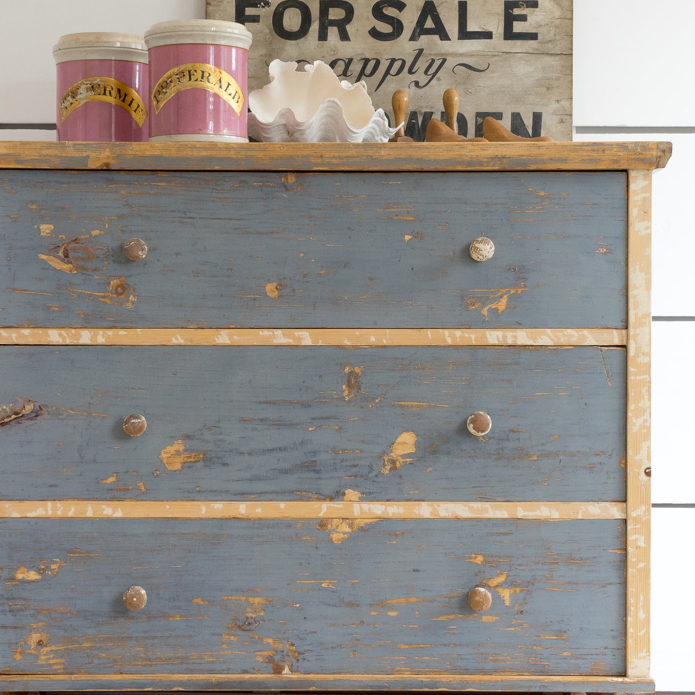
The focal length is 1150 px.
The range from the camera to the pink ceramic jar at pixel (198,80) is 1.6 metres.
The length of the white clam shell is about 0.2 metres.
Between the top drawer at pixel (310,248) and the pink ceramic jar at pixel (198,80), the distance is 0.3 metres.
